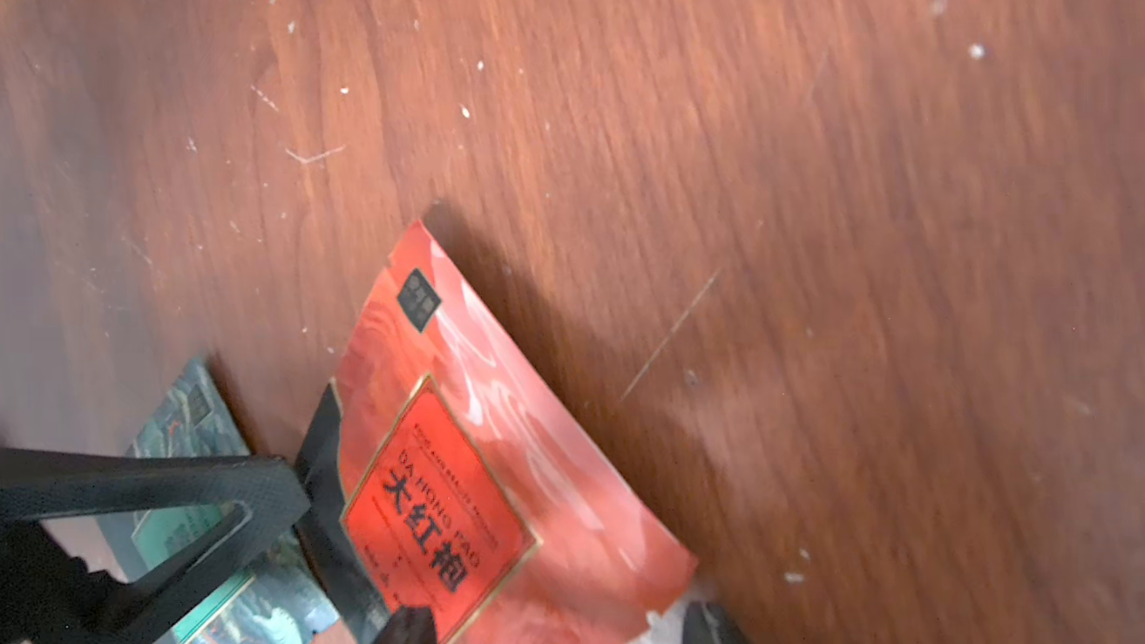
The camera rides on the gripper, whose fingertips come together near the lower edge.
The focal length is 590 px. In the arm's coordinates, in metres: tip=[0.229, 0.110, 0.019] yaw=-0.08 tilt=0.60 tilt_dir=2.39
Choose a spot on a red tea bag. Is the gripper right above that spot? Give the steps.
Red tea bag: pixel (478, 502)
Where the gripper would land: (587, 616)
Gap right in the picture ≈ -0.022 m
Gap up in the picture ≈ 0.015 m
Picture right, in the arm's axes = (cos(yaw), sin(yaw)) = (cos(-0.08), sin(-0.08)) = (0.997, -0.080)
Picture up, in the arm's axes = (-sin(yaw), cos(yaw)) = (0.080, 0.997)
Move = gap right × picture right + gap up × picture up = -0.022 × (0.997, -0.080) + 0.015 × (0.080, 0.997) = (-0.021, 0.017) m
Target = tip + move = (0.229, 0.110) + (-0.021, 0.017) = (0.208, 0.127) m
Length of the move = √((-0.021)² + 0.017²) = 0.027 m
Lined up (within 0.02 m)? 0.027 ≥ 0.02, so no
